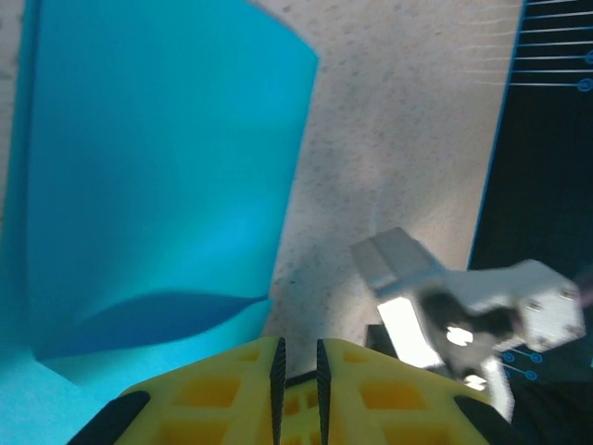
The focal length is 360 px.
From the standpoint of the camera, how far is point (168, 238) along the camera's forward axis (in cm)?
11.1

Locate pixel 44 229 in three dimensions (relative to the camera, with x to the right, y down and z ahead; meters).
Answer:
(-0.059, 0.002, 0.083)

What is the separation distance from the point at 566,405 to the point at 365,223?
0.130 metres

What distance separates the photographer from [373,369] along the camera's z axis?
0.233 feet

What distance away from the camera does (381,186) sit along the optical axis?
0.768 feet

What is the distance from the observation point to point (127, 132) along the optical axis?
0.093 m

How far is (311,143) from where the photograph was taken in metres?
0.161

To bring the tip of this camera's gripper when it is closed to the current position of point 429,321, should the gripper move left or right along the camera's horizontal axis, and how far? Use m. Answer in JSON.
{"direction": "right", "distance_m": 0.040}

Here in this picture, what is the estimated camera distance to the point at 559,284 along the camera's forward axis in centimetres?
10.2

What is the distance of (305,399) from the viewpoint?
0.156 meters

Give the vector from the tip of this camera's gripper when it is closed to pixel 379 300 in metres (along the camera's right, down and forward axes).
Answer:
(0.025, -0.009, 0.023)

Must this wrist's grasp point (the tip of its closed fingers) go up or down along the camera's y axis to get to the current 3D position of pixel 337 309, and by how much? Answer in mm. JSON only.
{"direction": "down", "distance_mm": 20}

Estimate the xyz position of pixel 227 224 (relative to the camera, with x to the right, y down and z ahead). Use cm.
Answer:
(-2.5, 0.1, 13.0)

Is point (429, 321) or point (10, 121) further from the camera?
point (429, 321)

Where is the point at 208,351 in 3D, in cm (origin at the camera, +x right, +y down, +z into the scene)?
(-3.3, 4.9, 13.7)

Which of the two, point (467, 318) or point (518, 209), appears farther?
point (518, 209)

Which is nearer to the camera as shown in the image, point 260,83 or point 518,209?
point 260,83

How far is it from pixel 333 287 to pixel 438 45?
192 mm

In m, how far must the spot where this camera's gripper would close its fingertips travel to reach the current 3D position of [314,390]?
0.079

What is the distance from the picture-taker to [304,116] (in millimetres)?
152

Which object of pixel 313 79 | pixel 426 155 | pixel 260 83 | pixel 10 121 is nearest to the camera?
pixel 10 121

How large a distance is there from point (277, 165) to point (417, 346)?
0.084 metres

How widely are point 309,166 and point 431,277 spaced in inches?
2.97

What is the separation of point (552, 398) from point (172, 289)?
0.557 ft

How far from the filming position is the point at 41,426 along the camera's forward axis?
0.093 meters

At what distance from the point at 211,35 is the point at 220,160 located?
38 mm

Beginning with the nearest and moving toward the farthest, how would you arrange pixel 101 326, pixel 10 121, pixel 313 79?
pixel 10 121 → pixel 101 326 → pixel 313 79
